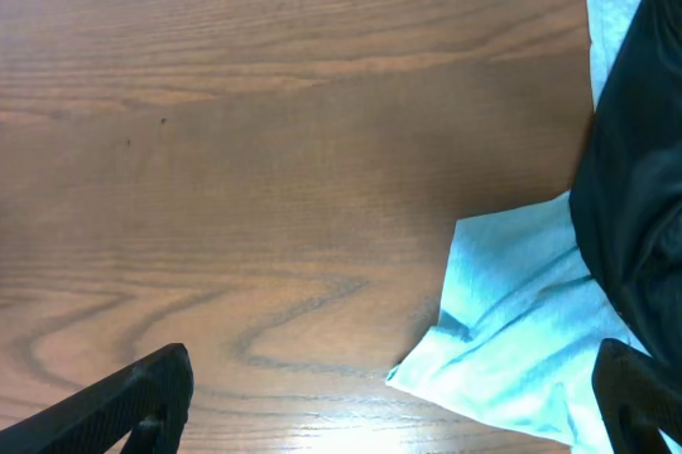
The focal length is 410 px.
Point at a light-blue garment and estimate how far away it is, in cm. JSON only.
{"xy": [519, 314], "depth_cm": 28.1}
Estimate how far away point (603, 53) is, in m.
0.322
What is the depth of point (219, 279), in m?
0.326
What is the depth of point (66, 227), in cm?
36.3
